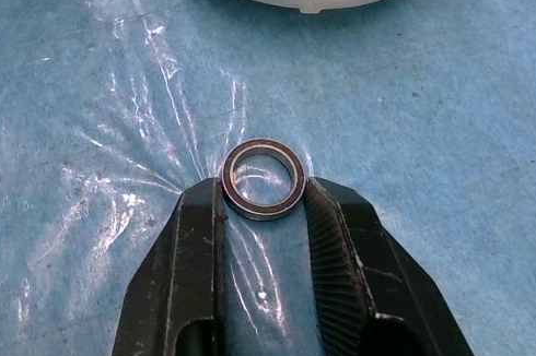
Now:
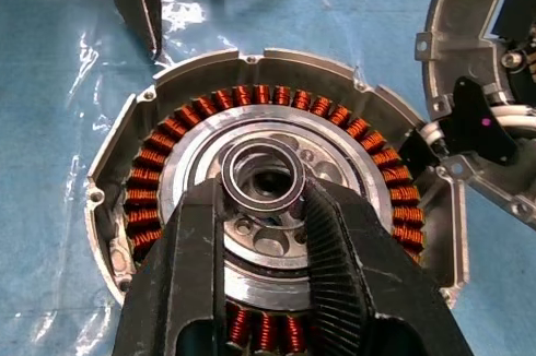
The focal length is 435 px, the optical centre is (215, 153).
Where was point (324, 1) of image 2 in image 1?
out of view
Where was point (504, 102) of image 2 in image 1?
out of view
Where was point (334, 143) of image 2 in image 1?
out of view
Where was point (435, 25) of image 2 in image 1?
out of view
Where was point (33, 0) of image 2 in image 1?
out of view
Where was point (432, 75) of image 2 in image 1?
out of view
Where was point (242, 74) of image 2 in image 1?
out of view
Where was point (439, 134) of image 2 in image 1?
out of view
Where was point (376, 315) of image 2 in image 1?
on the gripper
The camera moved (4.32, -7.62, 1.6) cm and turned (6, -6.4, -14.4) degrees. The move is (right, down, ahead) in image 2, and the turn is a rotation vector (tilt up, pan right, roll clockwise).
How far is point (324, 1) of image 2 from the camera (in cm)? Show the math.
Match in image 1: out of view, so can't triangulate
Estimated depth ≈ 19.3 cm
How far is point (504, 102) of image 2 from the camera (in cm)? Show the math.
Match in image 1: out of view, so can't triangulate
Estimated depth ≈ 10.4 cm
